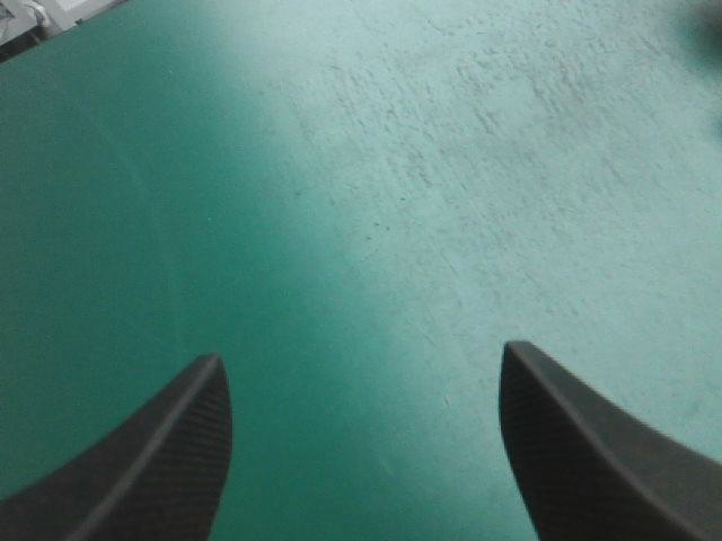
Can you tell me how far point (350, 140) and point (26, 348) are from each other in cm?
32.0

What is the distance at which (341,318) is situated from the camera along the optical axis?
1.346 feet

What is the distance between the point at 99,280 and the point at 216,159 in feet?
0.475

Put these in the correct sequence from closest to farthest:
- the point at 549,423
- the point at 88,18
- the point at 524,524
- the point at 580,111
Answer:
the point at 549,423 → the point at 524,524 → the point at 580,111 → the point at 88,18

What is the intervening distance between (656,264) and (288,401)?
0.873 feet

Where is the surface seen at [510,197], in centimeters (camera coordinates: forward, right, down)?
(42.3, 11.6, -3.4)

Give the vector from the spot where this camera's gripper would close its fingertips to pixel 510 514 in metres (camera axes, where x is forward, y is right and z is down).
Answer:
(0.209, 0.088, 0.127)

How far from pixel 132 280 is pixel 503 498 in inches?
13.01

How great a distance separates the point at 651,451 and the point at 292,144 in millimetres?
449

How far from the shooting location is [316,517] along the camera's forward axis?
0.352m

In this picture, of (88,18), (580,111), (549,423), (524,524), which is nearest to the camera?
(549,423)

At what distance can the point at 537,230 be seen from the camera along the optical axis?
40.6 cm

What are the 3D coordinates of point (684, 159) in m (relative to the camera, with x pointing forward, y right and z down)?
(0.405, 0.235, -0.060)

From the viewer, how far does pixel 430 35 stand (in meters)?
0.520

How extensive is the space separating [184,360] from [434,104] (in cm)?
29.3

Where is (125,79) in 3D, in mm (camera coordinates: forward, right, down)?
(596, -245, -174)

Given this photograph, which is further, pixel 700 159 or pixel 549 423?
pixel 700 159

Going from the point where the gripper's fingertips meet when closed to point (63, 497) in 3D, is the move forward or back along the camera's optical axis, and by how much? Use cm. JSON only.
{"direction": "back", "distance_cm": 5.0}

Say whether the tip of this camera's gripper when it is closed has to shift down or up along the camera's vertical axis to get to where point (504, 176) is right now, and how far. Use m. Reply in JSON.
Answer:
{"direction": "up", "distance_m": 0.083}

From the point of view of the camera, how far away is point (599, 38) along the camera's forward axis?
47.1 cm

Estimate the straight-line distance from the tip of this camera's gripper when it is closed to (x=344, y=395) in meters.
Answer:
0.274

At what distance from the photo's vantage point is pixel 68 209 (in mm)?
527

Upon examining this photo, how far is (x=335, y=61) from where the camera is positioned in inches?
21.03

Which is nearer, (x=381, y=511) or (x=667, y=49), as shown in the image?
(x=381, y=511)

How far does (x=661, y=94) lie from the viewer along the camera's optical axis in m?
0.433

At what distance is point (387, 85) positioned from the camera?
504 mm
